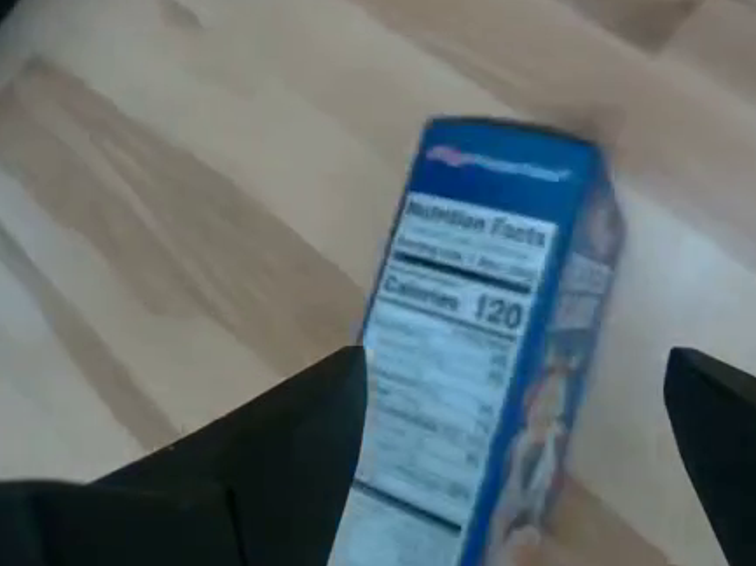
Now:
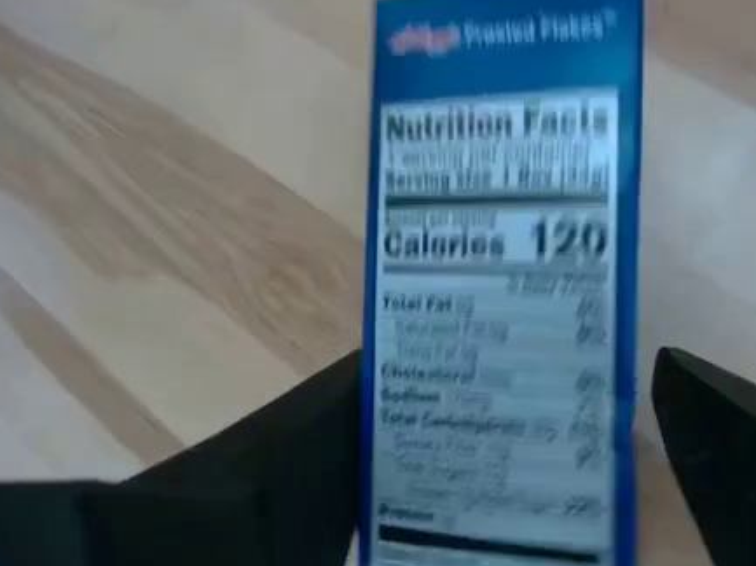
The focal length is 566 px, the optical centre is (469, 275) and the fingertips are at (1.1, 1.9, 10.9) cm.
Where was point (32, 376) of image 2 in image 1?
[70, 382]
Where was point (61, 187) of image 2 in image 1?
[125, 235]
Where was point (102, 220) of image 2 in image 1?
[156, 265]
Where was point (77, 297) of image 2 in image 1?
[126, 327]
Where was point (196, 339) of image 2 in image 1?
[225, 372]
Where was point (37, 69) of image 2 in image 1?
[115, 128]
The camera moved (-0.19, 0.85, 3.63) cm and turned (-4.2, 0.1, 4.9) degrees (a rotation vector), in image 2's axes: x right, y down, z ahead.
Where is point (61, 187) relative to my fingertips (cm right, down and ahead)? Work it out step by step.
In image 1: (125, 235)
Lens distortion: small
Without the rotation = (125, 235) rotated by (4.2, -0.1, -4.9) degrees = (118, 223)
Disparity in x = 118 − 61 = 57 px
Pixels from centre = 118 − 469 = -351 px
Depth = (focal length × move right − pixels from centre × move ahead) / disparity = (566 × (-0.19) − (-351) × 3.63) / 57 = (-107.54 − (-1274.13)) / 57 = 1166.59 / 57 = 20.5 cm
Right of the camera ≈ -15.0 cm
Down from the camera ≈ -3.2 cm
From the fingertips = (right, down, depth) − fingertips = (-15.0, -3.2, 20.5) − (1.1, 1.9, 10.9) = (-16.1, -5.1, 9.6) cm
Is that point where the fingertips would close? no
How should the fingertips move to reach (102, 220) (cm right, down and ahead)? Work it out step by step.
In image 1: (156, 265)
Lens distortion: small
Without the rotation = (156, 265) rotated by (4.2, -0.1, -4.9) degrees = (153, 250)
Disparity in x = 153 − 102 = 51 px
Pixels from centre = 153 − 469 = -316 px
Depth = (focal length × move right − pixels from centre × move ahead) / disparity = (566 × (-0.19) − (-316) × 3.63) / 51 = (-107.54 − (-1147.08)) / 51 = 1039.54 / 51 = 20.4 cm
Right of the camera ≈ -13.4 cm
Down from the camera ≈ -2.0 cm
From the fingertips = (right, down, depth) − fingertips = (-13.4, -2.0, 20.4) − (1.1, 1.9, 10.9) = (-14.5, -3.9, 9.5) cm
Is that point where the fingertips would close? no
